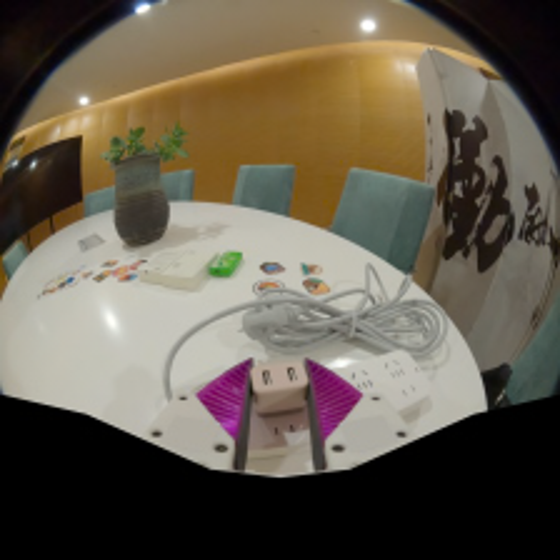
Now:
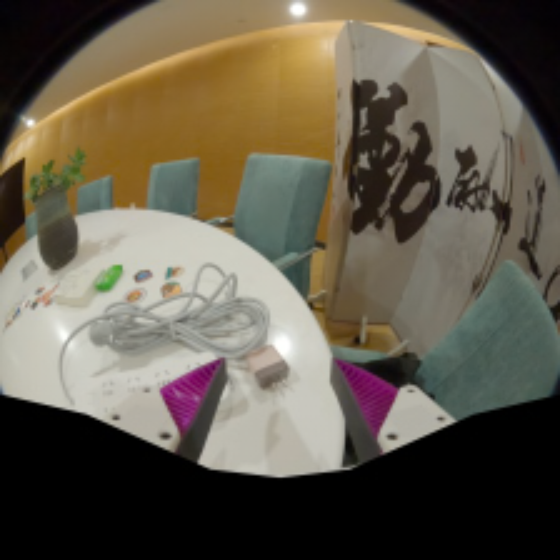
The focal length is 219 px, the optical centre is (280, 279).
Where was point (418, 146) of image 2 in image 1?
[498, 179]
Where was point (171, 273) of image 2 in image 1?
[308, 270]
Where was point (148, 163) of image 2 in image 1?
[226, 166]
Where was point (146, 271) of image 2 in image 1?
[274, 263]
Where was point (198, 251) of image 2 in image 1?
[328, 253]
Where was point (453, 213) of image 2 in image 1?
[523, 247]
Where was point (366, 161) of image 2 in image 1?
[459, 189]
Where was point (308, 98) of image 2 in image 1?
[390, 119]
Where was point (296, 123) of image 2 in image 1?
[379, 143]
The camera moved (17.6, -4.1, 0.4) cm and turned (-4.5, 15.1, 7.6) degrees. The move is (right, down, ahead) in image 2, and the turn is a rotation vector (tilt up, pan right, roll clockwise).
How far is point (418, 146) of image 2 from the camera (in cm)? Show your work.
In image 1: (498, 179)
Lens distortion: too large to triangulate
Depth ≈ 67.2 cm
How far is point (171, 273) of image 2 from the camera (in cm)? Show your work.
In image 1: (308, 270)
Lens distortion: too large to triangulate
Depth ≈ 44.7 cm
